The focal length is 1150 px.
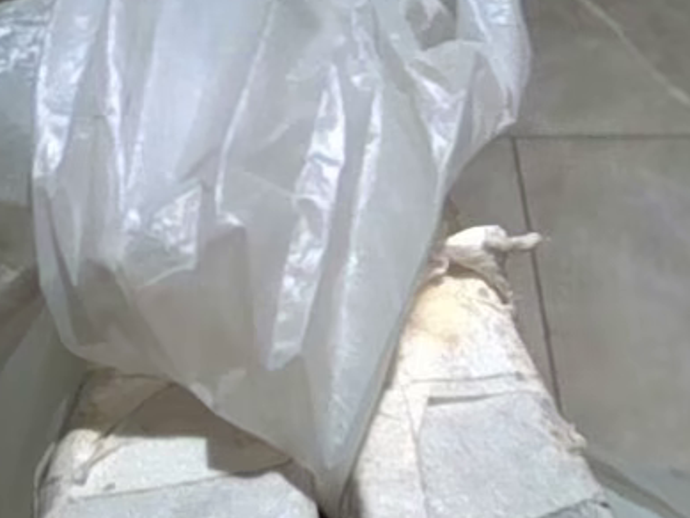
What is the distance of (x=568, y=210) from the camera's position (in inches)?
42.98

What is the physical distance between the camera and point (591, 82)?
120.1 cm

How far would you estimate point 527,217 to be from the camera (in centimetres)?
108.2

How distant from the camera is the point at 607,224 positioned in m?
1.08

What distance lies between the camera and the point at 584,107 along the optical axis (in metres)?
1.18

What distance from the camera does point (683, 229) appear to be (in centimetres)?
108.1

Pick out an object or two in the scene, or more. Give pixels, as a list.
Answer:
- trash bag [172, 25]
